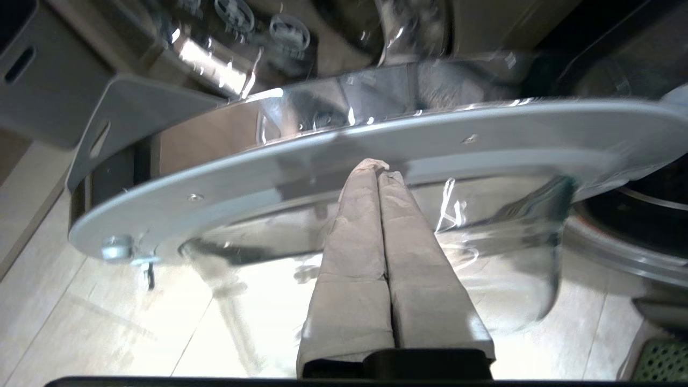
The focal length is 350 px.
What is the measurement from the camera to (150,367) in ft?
2.934

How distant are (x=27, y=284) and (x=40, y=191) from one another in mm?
244

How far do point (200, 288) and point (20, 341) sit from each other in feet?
1.491

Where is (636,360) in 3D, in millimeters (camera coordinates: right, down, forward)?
(810, 460, 968)

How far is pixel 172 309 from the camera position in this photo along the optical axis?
3.026 feet

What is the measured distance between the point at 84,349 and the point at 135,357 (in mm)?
130

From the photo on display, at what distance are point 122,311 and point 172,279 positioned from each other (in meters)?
0.147

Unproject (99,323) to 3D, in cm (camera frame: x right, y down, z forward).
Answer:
(-63.2, 33.3, 90.7)

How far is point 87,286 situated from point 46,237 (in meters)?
0.176

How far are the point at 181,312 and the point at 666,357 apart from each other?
1248 millimetres

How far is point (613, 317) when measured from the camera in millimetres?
996

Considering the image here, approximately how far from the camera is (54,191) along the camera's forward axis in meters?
0.945

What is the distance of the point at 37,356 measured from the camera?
886mm

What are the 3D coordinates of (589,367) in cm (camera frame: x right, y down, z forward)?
(67.7, 47.4, 95.8)

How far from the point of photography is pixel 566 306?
987 millimetres

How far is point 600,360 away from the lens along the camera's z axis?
0.969 m

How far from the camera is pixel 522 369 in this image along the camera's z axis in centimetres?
94.5

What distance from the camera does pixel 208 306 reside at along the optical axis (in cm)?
92.9
